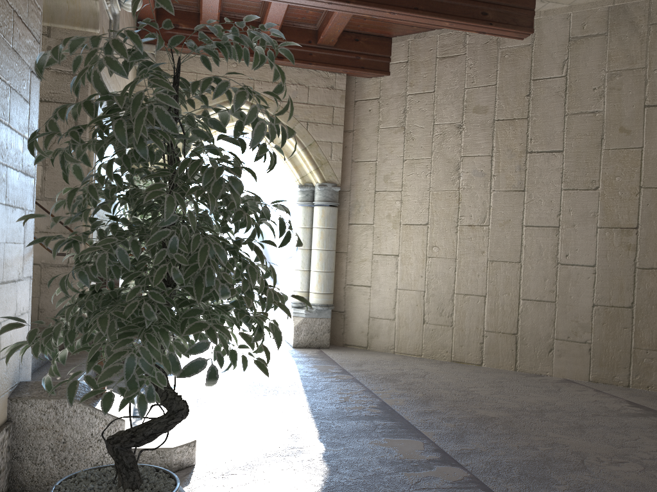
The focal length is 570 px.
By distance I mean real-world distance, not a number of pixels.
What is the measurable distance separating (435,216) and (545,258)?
44.7 inches

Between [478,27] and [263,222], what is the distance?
3.84m

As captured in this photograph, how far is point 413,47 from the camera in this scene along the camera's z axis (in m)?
5.88

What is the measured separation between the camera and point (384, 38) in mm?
5985

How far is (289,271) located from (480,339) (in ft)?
10.5

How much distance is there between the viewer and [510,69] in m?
5.36

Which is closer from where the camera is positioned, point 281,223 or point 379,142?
point 281,223

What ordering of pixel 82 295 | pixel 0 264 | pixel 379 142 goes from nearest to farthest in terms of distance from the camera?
pixel 82 295 < pixel 0 264 < pixel 379 142

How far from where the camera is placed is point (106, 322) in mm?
1250

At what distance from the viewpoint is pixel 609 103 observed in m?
4.91

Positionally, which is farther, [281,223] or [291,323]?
[291,323]

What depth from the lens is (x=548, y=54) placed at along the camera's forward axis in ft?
17.0

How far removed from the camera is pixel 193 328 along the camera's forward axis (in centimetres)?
134

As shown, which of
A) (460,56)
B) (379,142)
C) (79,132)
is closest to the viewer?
(79,132)

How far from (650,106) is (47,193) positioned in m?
4.69

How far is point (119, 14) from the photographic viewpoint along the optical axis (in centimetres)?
402

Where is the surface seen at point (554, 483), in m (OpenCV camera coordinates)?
(1.02, 0.96, 2.57)

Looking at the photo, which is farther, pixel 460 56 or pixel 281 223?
pixel 460 56

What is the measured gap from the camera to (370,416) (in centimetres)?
352

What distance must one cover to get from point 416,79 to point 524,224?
188 centimetres

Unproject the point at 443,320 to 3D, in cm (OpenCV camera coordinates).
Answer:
(115, 48, 569)

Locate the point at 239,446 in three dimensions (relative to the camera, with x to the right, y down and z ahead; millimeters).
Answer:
(-445, 874, 2844)

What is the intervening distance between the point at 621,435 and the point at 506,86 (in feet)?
11.1
